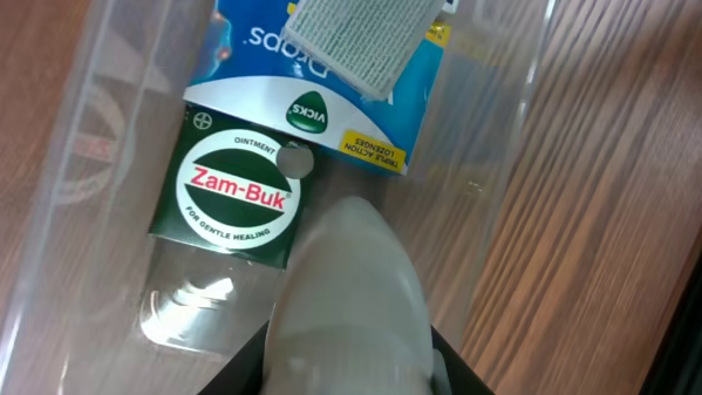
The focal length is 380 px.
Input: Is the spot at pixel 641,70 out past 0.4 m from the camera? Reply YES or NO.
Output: NO
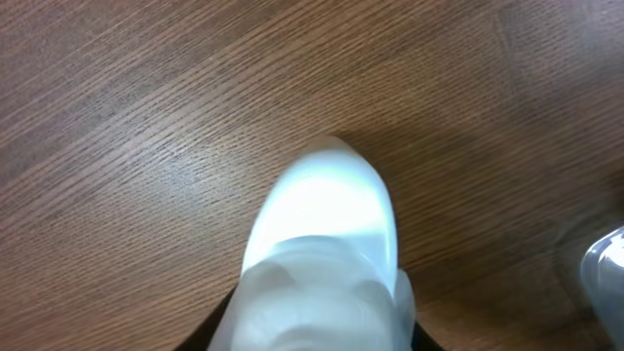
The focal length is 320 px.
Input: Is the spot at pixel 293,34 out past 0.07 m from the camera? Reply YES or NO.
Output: YES
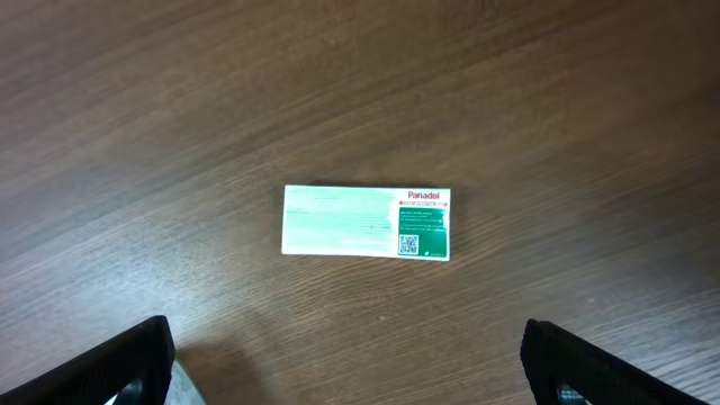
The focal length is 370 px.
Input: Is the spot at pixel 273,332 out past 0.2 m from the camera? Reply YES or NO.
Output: YES
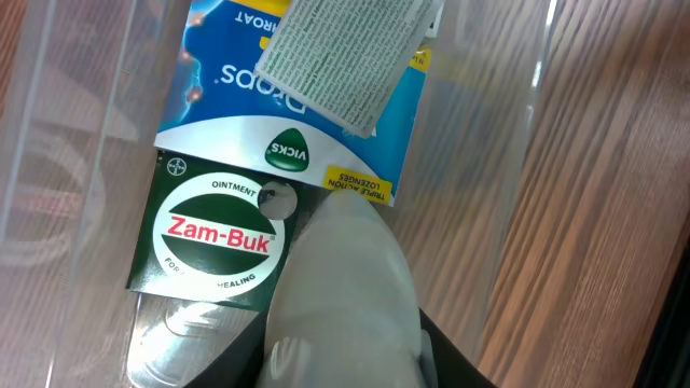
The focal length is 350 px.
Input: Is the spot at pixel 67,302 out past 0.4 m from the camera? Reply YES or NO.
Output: NO
